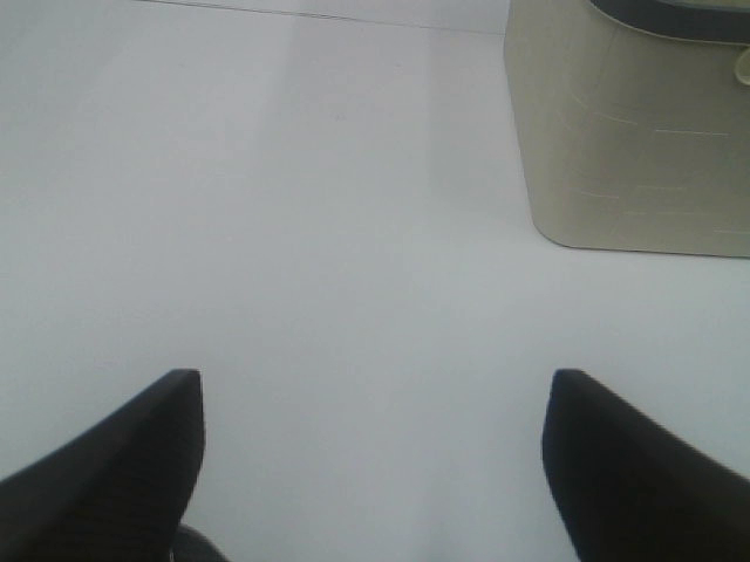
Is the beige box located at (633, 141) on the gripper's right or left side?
Right
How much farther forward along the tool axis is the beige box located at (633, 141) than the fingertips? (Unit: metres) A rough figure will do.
Approx. 0.28 metres
